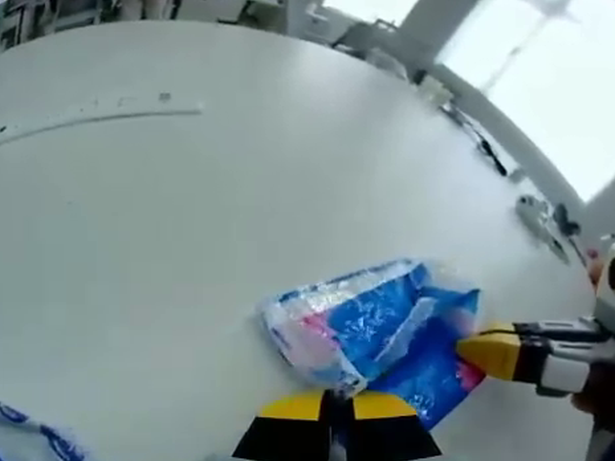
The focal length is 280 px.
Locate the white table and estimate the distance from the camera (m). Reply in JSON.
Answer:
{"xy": [127, 236], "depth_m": 0.141}

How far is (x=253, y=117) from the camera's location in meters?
0.281

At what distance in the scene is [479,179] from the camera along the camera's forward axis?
19.84 inches

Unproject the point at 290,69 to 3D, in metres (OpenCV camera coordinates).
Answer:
(-0.034, -0.296, 0.456)

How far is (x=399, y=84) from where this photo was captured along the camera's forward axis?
0.852 m

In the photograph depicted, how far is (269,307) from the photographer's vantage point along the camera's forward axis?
136 mm

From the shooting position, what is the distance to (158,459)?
3.00 inches

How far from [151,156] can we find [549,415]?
0.456m

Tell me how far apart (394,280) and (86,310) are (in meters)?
0.176

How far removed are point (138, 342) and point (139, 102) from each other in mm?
242

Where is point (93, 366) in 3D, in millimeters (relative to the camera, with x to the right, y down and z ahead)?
(-101, 56, 90)

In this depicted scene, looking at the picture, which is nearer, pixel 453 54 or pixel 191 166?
pixel 191 166

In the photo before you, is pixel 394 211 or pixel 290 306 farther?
pixel 394 211

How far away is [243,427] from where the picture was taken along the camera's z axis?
10.1cm

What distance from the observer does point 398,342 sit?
130mm

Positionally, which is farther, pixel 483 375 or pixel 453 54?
pixel 453 54

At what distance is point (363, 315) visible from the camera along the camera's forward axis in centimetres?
13.8

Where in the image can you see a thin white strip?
(88, 118)

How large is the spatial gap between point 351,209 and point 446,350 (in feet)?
0.447
